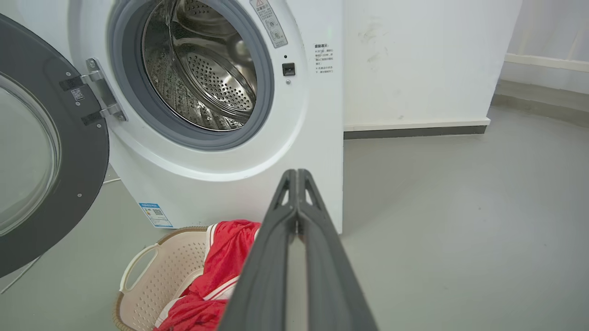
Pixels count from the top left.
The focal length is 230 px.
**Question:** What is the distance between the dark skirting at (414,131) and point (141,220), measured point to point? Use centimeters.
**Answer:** Estimated: 122.5 centimeters.

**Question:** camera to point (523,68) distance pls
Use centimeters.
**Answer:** About 120.0 centimeters from the camera.

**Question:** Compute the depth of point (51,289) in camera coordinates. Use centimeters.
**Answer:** Maybe 64.2 centimeters.

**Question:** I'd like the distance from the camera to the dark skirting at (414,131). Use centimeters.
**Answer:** Looks like 107.2 centimeters.

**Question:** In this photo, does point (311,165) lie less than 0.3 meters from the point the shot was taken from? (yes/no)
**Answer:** no

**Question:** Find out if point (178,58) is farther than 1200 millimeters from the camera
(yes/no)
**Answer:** no

